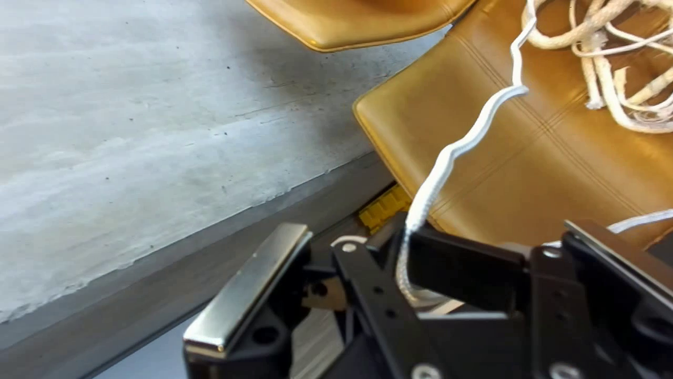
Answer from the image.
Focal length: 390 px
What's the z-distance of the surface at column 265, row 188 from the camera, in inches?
around 24.0 in
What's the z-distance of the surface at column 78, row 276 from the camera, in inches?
around 17.1 in
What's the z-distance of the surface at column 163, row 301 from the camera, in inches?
around 25.1 in
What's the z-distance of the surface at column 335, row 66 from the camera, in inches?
around 33.6 in
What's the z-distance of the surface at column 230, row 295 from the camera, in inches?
around 4.0 in
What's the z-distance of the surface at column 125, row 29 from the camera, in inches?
around 24.8 in
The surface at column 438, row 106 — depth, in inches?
around 21.5 in
